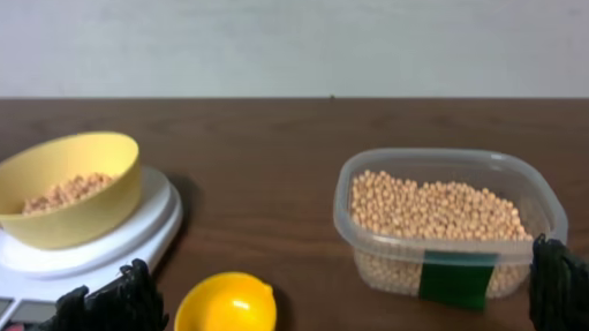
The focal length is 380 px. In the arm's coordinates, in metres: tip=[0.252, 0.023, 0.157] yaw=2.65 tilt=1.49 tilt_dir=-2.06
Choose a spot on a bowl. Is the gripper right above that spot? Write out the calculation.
Bowl: pixel (60, 186)
Spot straight below the gripper: below the picture
Error right in the picture ≈ -0.252 m
Error up in the picture ≈ 0.214 m
Picture right, in the arm's axes = (cos(yaw), sin(yaw)) = (cos(2.65), sin(2.65)) = (-0.882, 0.472)
Picture up, in the arm's axes = (-sin(yaw), cos(yaw)) = (-0.472, -0.882)
Move = error right × picture right + error up × picture up = -0.252 × (-0.882, 0.472) + 0.214 × (-0.472, -0.882) = (0.121, -0.308) m
Target = tip + move = (0.252, 0.023) + (0.121, -0.308) = (0.373, -0.285) m
Distance to move = √(0.121² + (-0.308)²) = 0.331 m
Lined up (within 0.02 m)? 0.331 ≥ 0.02, so no
